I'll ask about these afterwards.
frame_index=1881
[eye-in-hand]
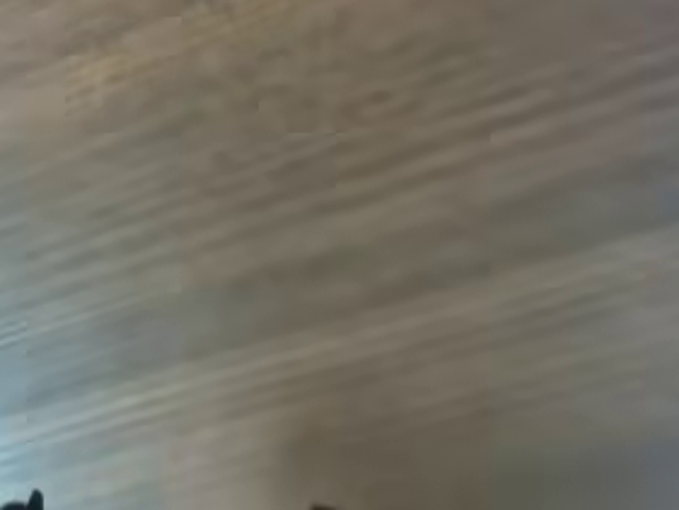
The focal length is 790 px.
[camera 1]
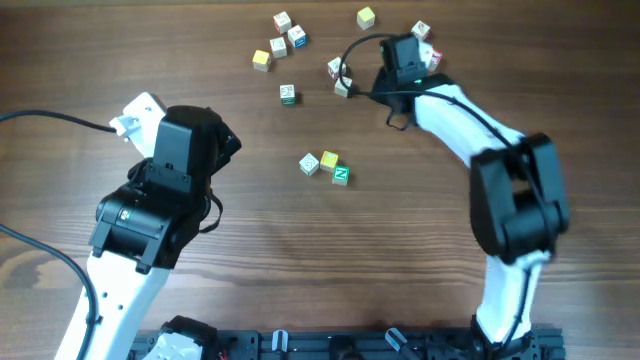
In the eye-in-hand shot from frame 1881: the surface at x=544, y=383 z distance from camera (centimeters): 13.8
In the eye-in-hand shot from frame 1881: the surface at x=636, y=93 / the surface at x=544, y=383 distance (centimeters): 5.1
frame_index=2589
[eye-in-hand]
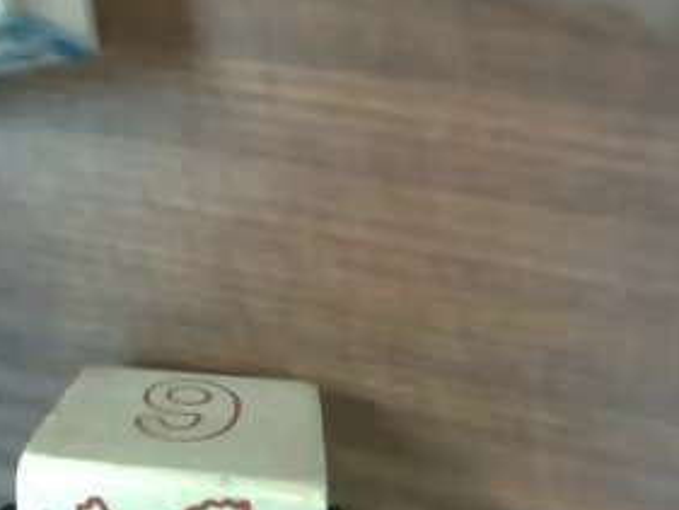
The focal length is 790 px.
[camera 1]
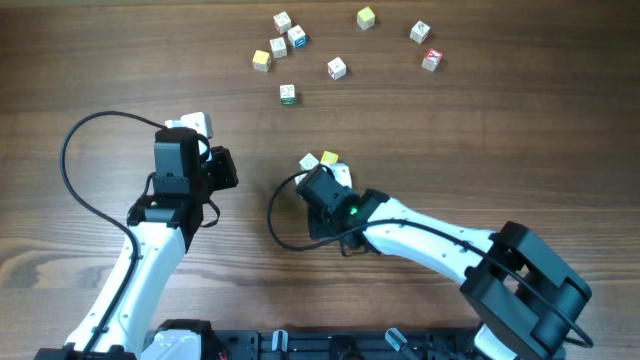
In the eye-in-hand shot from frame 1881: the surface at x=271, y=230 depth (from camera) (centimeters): 14.1
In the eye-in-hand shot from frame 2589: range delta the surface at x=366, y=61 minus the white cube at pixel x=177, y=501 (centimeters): 2.6
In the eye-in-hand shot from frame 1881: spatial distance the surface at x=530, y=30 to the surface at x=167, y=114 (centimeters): 6.5
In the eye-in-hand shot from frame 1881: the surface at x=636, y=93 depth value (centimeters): 14.4
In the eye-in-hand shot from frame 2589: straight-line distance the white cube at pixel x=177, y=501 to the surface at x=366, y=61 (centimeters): 5.8
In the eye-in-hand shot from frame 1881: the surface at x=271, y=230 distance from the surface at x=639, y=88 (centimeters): 6.6
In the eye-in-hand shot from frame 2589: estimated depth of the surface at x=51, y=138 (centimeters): 10.2
